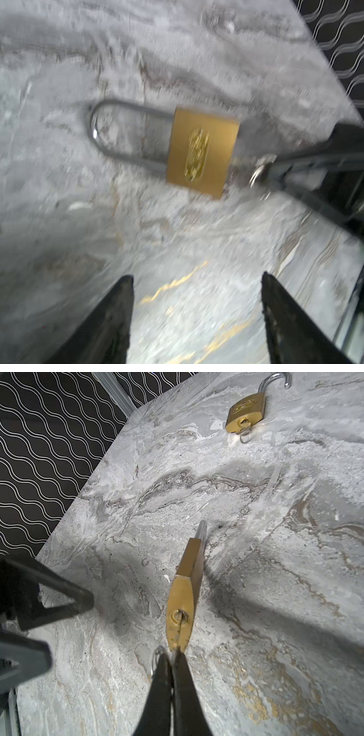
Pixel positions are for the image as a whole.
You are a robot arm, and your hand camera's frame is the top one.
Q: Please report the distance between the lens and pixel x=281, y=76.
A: 342 mm
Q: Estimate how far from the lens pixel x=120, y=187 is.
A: 177 mm
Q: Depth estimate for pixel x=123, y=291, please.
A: 90 mm
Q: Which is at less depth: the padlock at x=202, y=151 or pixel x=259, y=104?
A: The padlock at x=202, y=151
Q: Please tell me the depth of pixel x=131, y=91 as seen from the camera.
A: 206 mm
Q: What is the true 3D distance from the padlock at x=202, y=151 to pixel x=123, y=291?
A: 90 mm
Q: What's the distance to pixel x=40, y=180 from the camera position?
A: 155 mm
